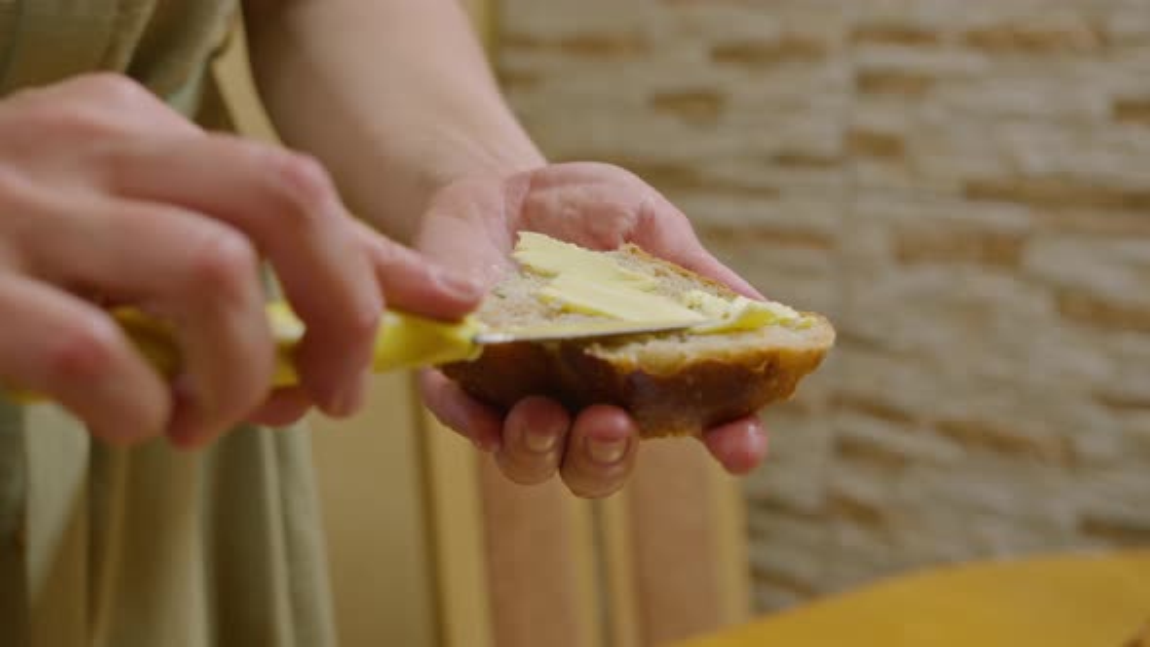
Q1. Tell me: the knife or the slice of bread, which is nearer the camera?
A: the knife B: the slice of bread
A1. A: the knife

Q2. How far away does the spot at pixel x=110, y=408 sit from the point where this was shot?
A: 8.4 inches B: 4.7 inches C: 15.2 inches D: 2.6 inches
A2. C: 15.2 inches

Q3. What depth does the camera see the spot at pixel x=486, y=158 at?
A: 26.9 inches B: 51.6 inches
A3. A: 26.9 inches

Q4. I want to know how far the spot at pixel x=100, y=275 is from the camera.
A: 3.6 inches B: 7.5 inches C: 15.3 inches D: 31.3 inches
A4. C: 15.3 inches

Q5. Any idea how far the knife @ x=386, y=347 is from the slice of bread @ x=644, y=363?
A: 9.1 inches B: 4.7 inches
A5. B: 4.7 inches

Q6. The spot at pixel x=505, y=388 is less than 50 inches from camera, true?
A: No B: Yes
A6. B: Yes

